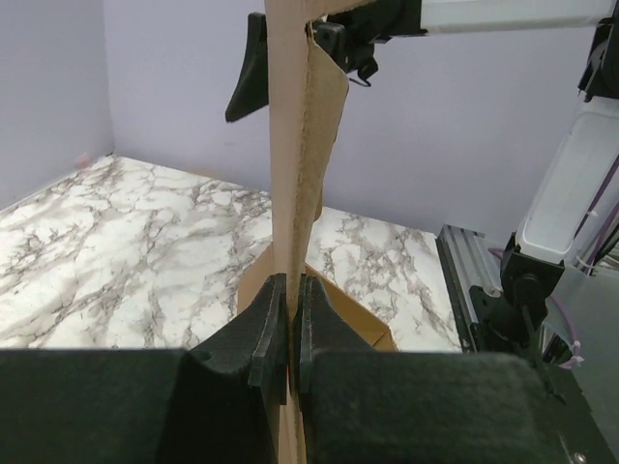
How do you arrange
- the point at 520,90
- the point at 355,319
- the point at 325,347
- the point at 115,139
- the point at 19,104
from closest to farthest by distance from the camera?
the point at 325,347 < the point at 355,319 < the point at 19,104 < the point at 520,90 < the point at 115,139

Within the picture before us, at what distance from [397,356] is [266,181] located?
808mm

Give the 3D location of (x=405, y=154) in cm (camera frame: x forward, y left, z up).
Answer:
(75.3, -18.5, 16.4)

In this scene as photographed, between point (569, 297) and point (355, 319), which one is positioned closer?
point (355, 319)

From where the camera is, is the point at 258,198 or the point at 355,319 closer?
the point at 355,319

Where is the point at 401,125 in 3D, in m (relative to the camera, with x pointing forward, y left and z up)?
(0.726, -0.171, 0.214)

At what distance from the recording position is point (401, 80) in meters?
0.688

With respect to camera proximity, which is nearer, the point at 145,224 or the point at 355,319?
the point at 355,319

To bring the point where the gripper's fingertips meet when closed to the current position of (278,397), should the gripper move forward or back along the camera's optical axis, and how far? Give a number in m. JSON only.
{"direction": "back", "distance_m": 0.056}

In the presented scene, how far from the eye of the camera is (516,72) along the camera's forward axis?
2.145ft

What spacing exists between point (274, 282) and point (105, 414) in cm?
10.2

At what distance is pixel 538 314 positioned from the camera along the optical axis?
1.609ft

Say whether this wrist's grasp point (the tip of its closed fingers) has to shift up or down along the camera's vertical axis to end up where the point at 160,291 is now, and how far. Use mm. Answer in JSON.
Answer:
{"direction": "down", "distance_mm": 53}

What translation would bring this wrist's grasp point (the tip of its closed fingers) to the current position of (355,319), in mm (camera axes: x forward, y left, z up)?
(320, -59, -83)

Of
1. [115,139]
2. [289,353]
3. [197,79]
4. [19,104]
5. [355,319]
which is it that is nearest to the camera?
[289,353]

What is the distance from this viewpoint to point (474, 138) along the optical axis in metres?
0.720

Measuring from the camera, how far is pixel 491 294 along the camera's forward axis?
63.7 centimetres

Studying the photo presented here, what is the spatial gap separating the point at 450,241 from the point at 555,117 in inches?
11.54

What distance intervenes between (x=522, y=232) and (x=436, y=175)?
1.046 feet

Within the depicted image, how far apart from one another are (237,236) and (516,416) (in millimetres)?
629

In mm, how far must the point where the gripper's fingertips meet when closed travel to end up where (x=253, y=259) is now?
455

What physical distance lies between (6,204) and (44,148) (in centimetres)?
11.6

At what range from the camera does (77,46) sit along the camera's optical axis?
0.657 m

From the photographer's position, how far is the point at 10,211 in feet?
1.889

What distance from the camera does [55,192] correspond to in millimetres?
643

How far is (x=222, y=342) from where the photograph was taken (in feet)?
0.269

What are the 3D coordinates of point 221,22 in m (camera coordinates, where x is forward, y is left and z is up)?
(0.682, 0.165, 0.389)
